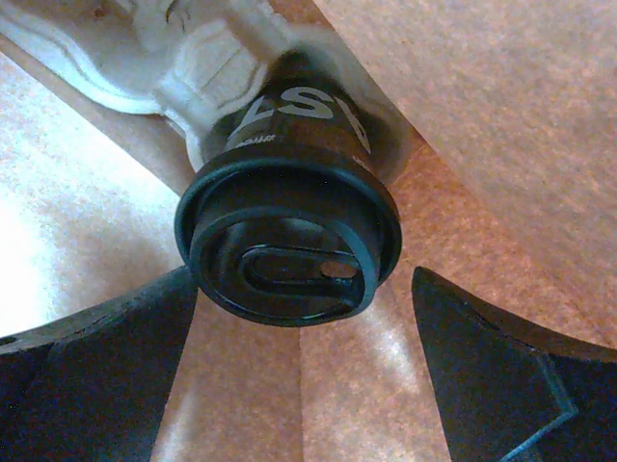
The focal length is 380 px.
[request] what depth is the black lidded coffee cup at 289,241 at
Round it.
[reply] approximately 0.12 m
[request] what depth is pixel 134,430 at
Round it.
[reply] approximately 0.10 m
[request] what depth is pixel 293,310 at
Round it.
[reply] approximately 0.14 m
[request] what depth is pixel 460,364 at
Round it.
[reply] approximately 0.10 m
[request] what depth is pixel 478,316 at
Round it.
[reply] approximately 0.09 m
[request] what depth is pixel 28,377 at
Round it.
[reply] approximately 0.06 m
